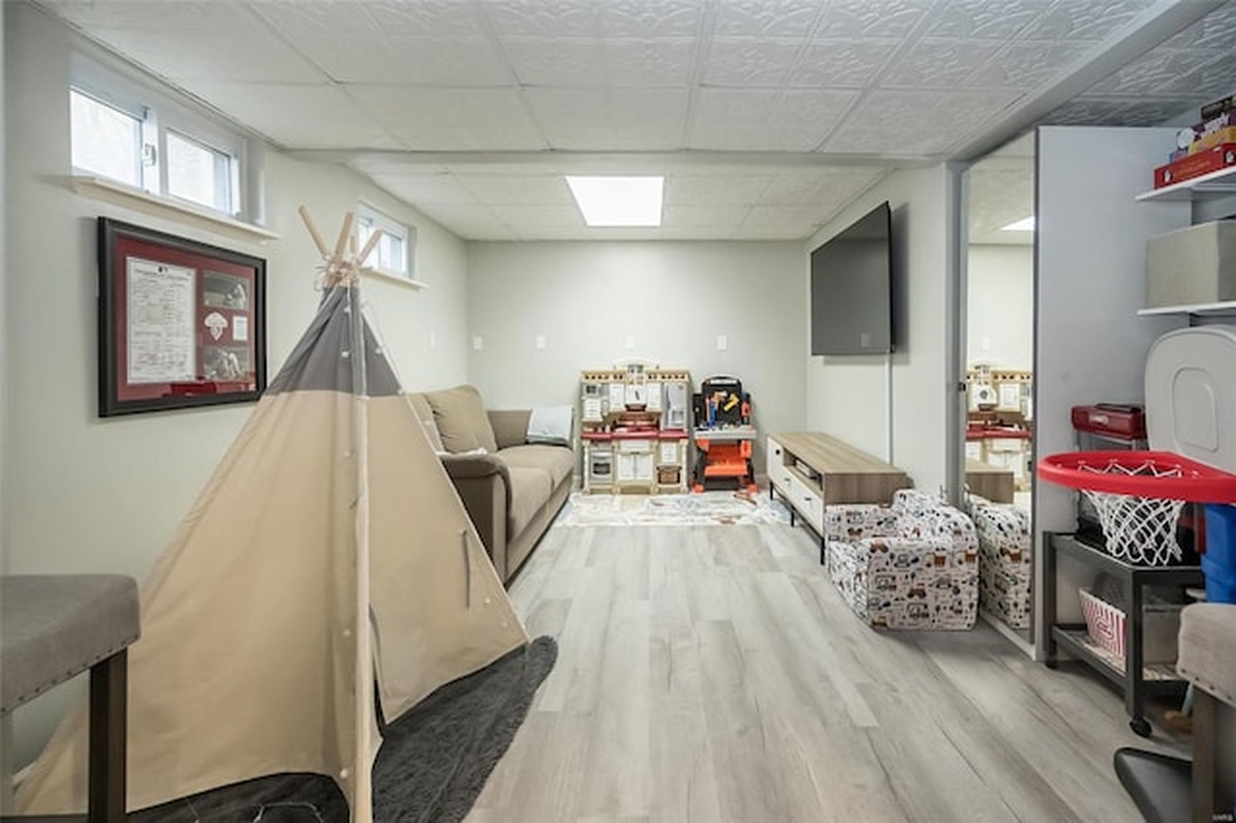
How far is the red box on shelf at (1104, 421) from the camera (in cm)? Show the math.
Edge pixels: (1070, 419), (1145, 423)
Real span ~ 27.8 cm
Span in the image = sqrt((1145 - 1070)**2 + (423 - 419)**2) = 75 px
Focal length ~ 620 px
Depth = focal length * real span / span in the image = 620 * 27.8 / 75 = 229.8 cm
